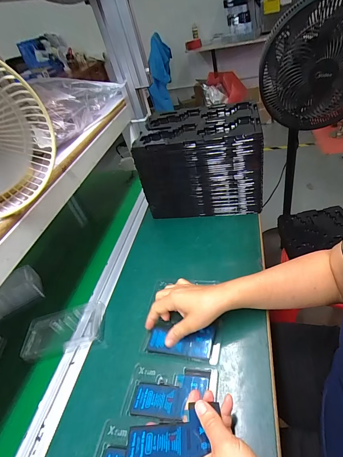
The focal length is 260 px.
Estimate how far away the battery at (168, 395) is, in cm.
36.9
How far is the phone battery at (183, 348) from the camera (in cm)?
42.0
